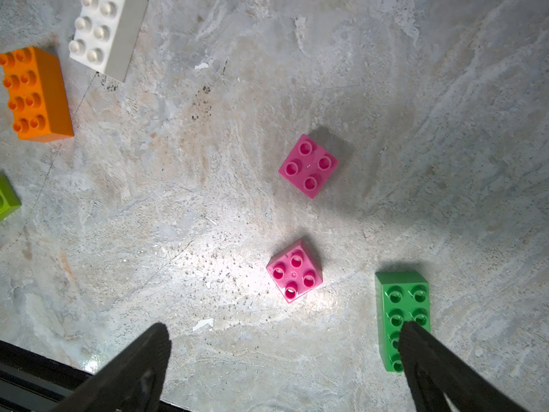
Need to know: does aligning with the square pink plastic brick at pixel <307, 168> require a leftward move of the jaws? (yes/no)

No.

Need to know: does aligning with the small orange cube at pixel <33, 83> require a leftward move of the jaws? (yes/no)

Yes.

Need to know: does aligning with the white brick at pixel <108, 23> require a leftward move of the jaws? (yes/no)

Yes.

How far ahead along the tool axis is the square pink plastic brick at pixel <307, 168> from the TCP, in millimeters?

Close to 94 millimeters.

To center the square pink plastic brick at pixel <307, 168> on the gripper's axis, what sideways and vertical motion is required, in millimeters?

Move 18 millimeters right and 36 millimeters up.

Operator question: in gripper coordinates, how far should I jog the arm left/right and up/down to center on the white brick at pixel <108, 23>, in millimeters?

You'd move 129 millimeters left and 122 millimeters up.

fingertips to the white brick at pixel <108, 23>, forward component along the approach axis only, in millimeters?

Roughly 143 millimeters.

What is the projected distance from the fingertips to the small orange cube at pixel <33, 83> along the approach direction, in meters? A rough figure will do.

0.14 meters.

